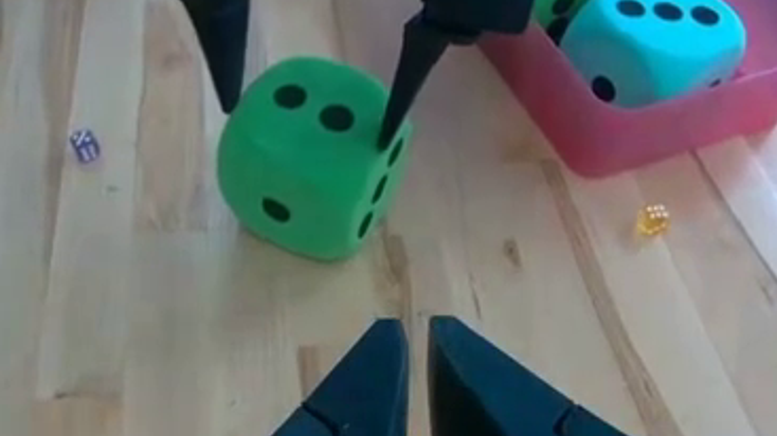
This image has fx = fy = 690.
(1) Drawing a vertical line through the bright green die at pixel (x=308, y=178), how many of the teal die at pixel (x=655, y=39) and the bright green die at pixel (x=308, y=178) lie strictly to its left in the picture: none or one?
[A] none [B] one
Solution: A
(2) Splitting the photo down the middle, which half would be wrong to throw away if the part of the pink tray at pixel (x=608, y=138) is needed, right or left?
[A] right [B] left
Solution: A
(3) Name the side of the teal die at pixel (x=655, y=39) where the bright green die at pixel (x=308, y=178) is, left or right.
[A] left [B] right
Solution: A
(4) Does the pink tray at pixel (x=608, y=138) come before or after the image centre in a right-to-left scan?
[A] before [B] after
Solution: A
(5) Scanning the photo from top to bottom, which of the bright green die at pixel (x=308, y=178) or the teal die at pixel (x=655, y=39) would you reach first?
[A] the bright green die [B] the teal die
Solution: B
